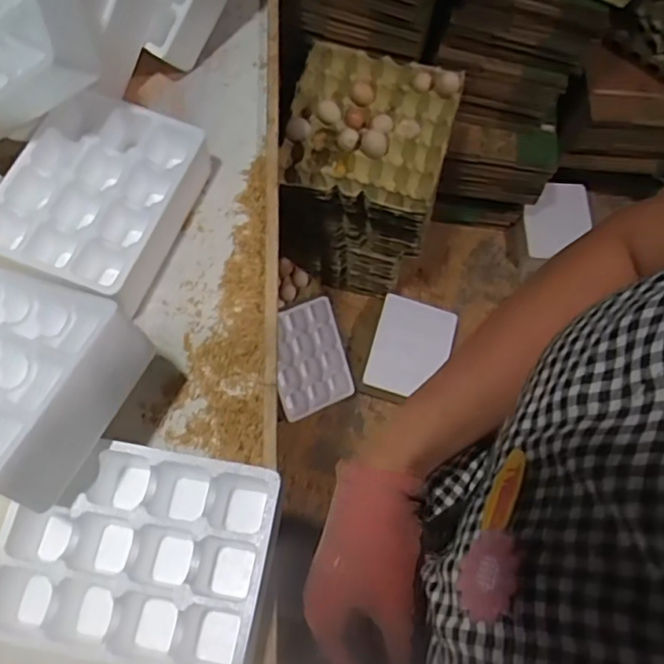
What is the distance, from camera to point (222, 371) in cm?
67.6

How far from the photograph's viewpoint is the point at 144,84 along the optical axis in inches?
32.35

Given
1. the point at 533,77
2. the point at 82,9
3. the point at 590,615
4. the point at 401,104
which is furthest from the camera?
the point at 533,77

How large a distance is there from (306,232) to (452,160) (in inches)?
15.01

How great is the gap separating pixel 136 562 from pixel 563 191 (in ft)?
4.901

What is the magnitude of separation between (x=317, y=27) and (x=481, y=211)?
666 mm

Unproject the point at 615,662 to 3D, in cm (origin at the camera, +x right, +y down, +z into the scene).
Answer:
(9.0, 10.5, 19.5)

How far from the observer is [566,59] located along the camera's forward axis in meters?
1.289

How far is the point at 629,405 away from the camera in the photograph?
246 mm

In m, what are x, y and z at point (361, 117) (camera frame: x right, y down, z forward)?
(0.052, -0.390, 1.139)

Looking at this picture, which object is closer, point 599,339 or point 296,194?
point 599,339

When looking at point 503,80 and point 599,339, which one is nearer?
point 599,339

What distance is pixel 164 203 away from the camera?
707mm

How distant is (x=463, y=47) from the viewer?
1255 mm

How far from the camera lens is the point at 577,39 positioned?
1255 mm

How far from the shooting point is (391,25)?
1145 millimetres

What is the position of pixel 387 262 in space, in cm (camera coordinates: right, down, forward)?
(12.3, -15.3, 137.9)

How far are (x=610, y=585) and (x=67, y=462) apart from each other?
45.2cm

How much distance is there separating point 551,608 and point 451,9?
3.972 ft

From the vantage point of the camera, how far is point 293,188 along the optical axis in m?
1.166

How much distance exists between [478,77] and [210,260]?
0.849 metres

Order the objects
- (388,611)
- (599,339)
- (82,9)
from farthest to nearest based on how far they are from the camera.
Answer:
1. (82,9)
2. (388,611)
3. (599,339)

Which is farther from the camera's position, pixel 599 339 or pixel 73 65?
pixel 73 65
